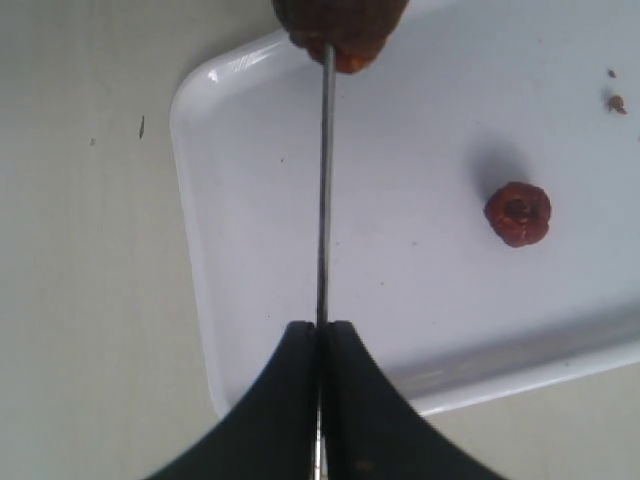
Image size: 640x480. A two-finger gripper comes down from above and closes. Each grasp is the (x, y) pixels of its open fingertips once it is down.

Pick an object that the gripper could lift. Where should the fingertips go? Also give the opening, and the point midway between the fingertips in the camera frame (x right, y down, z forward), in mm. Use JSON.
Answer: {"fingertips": [[455, 206], [579, 234]], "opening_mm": 46, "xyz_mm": [77, 0, 193]}

